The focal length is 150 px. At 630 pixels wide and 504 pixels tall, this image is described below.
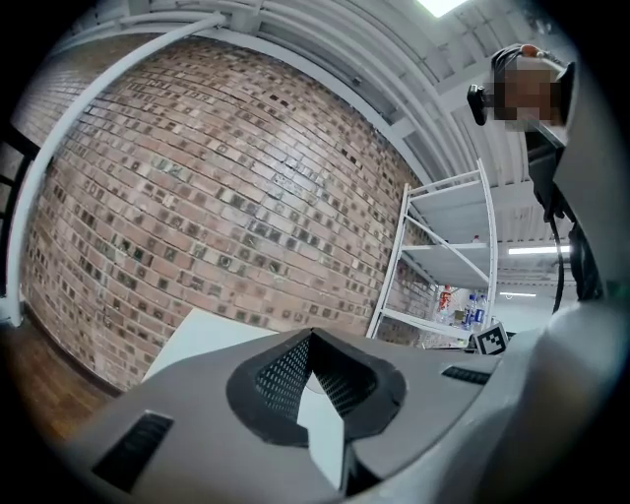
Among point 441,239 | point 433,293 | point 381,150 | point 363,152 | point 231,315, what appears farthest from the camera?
point 433,293

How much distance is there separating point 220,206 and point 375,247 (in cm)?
88.8

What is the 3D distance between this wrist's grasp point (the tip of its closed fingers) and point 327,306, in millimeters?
686

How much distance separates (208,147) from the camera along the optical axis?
503 mm

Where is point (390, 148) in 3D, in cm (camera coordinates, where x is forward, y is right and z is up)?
(109.3, 68.0, 91.5)

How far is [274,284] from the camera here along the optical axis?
2.068 ft

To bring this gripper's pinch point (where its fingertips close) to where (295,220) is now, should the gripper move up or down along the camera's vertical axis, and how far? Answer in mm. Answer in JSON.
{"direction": "up", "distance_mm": 190}

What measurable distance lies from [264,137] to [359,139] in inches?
27.64

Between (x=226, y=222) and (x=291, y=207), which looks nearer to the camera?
(x=226, y=222)

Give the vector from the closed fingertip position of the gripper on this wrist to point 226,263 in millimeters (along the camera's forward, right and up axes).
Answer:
(436, -359, 0)

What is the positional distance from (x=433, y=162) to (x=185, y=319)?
232.4 cm

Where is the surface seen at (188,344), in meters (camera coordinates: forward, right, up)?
(0.276, -0.325, -0.244)

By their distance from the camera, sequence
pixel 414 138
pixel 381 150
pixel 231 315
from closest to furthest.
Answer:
pixel 231 315
pixel 381 150
pixel 414 138

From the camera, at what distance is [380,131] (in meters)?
1.05

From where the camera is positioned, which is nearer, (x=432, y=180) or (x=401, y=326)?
(x=401, y=326)

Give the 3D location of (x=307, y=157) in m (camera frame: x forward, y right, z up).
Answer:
(0.725, -0.037, 0.503)

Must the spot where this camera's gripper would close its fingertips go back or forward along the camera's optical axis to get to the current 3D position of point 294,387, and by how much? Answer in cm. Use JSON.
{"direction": "back", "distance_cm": 3.4}

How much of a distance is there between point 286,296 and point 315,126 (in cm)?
98.5

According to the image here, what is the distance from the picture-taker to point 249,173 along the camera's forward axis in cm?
59.1

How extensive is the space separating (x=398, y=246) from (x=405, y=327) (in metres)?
0.77

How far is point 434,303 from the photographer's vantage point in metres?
1.34

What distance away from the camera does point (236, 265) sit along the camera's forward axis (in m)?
0.56

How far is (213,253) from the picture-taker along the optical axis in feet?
1.71

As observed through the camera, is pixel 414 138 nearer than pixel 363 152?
No

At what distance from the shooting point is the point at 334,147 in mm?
808

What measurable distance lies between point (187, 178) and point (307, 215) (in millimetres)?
566

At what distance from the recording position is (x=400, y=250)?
37.04 inches
